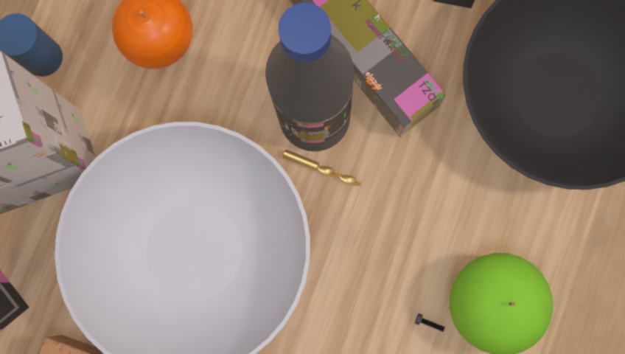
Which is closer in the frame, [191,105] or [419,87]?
[419,87]

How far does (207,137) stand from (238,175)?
0.139 feet

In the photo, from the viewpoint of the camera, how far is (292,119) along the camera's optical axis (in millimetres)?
583

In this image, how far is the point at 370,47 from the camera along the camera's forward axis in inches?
26.17

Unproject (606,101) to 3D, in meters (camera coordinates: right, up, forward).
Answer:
(0.244, 0.062, 0.690)

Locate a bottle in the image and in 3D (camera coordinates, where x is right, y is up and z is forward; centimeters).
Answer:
(310, 80), at (-0.1, 6.1, 52.2)

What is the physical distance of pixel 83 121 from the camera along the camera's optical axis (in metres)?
0.70

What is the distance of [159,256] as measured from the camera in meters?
0.68

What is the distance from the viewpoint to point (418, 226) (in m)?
0.68

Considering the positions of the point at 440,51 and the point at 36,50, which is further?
the point at 440,51

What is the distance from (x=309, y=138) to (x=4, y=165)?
0.22m

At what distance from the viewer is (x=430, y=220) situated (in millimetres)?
685

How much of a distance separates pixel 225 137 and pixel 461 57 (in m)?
0.21

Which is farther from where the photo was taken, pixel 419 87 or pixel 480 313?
pixel 419 87

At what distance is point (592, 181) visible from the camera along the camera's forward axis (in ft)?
2.10

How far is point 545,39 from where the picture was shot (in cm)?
69.7

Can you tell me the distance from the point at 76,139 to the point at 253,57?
0.535ft

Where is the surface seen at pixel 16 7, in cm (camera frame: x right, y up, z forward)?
(-53.5, 30.6, 150.9)
